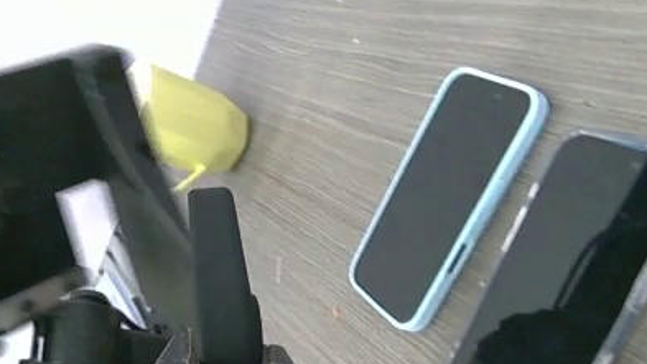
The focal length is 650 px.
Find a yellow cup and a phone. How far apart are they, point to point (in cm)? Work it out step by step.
Yellow cup: at (198, 130), depth ≈ 57.3 cm
Phone: at (479, 129), depth ≈ 35.8 cm
Difference across the image ≈ 17.8 cm
Depth difference = 57.3 - 35.8 = 21.5 cm
Total distance = sqrt(difference across the image^2 + depth difference^2) = sqrt(17.8^2 + 21.5^2) = 27.9 cm
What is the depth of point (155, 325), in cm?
69.6
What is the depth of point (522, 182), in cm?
34.1
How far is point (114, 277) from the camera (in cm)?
84.6
